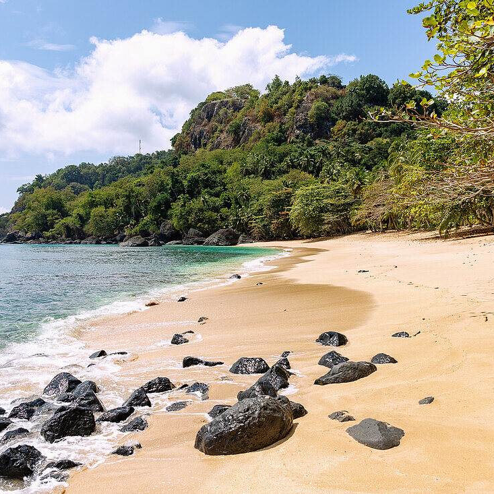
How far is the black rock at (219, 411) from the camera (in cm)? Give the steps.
Edges: (210, 417), (229, 405)
True size ~ 26.3 cm
Size in the image = sqrt((229 - 210)**2 + (417 - 405)**2) = 22 px
Focal length ~ 370 px
Depth = focal length * true size / size in the image = 370 * 26.3 / 22 = 442.3 cm
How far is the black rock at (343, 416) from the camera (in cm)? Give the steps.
Edges: (328, 415), (355, 419)
True size ~ 27.7 cm
Size in the image = sqrt((355 - 328)**2 + (419 - 415)**2) = 27 px
Depth = focal length * true size / size in the image = 370 * 27.7 / 27 = 379.6 cm
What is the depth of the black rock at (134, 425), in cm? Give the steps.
Edges: (121, 431), (145, 419)
True size ~ 33.1 cm
Size in the image = sqrt((145 - 121)**2 + (431 - 419)**2) = 27 px
Depth = focal length * true size / size in the image = 370 * 33.1 / 27 = 453.6 cm
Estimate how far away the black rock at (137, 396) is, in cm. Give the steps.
Edges: (122, 404), (151, 404)
True size ~ 38.8 cm
Size in the image = 151 - 122 = 29 px
Depth = focal length * true size / size in the image = 370 * 38.8 / 29 = 495.0 cm
